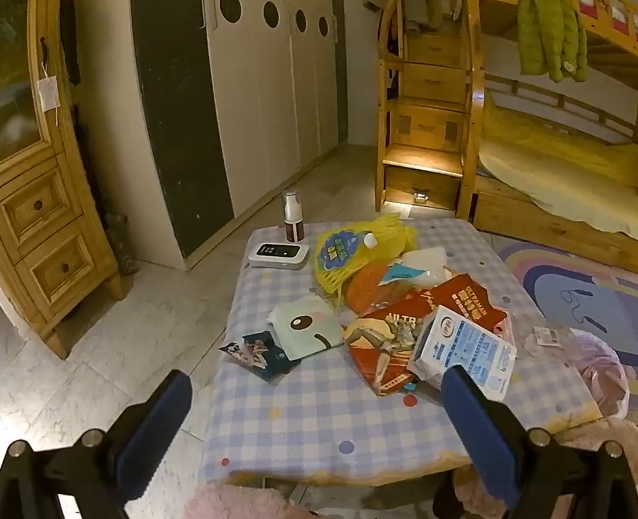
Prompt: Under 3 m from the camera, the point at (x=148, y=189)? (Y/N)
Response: Y

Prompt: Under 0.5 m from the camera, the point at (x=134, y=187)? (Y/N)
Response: N

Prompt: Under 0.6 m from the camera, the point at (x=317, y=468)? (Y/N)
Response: Y

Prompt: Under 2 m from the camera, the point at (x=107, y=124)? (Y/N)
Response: Y

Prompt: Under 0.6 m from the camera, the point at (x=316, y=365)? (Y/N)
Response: Y

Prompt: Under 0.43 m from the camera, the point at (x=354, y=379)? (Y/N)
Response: Y

